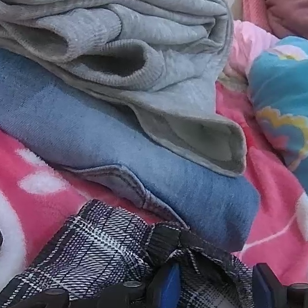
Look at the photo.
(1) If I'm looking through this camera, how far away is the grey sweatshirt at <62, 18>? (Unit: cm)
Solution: 15.7 cm or so.
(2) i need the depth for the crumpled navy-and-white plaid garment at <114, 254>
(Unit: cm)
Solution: Looks like 13.4 cm.
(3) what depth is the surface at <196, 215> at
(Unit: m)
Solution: 0.205 m, roughly.
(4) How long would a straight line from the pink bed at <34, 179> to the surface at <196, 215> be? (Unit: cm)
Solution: It's about 9.4 cm.
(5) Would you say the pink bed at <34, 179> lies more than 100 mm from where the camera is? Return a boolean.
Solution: True
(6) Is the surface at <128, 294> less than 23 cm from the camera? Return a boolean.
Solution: True
